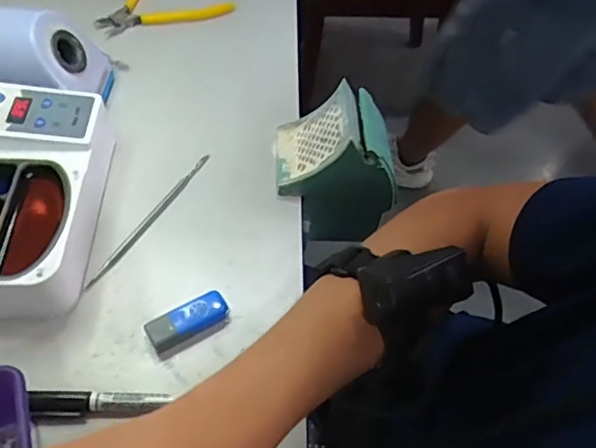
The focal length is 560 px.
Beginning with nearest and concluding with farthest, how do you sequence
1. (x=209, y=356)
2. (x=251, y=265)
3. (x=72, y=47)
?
(x=209, y=356) → (x=251, y=265) → (x=72, y=47)

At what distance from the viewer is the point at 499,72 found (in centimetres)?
105.4

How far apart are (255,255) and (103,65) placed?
26.9 centimetres

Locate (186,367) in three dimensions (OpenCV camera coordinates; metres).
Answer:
(-0.082, 0.105, 0.415)

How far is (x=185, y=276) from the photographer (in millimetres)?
456

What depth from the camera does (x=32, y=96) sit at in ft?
1.58

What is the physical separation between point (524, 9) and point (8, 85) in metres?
0.90

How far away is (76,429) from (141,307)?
0.10 m

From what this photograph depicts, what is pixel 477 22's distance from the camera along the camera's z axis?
1112 mm

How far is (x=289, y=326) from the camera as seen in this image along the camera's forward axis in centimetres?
33.7

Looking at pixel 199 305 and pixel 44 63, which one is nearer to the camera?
pixel 199 305

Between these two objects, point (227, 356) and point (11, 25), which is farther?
point (11, 25)

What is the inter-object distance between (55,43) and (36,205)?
166mm

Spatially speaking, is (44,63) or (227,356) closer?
(227,356)

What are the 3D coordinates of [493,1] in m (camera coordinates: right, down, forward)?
(0.383, -0.436, 1.107)

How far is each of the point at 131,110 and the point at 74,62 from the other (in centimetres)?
7.6

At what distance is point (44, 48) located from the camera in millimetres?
504

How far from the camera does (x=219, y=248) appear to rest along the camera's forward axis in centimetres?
47.6

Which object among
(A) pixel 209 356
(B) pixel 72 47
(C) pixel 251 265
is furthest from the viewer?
(B) pixel 72 47

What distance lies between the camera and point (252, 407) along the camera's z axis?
0.29 meters

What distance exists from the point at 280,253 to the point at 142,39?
1.144ft

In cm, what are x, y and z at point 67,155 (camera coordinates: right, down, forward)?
(-18.7, -5.5, 45.8)

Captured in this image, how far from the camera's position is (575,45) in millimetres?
1021
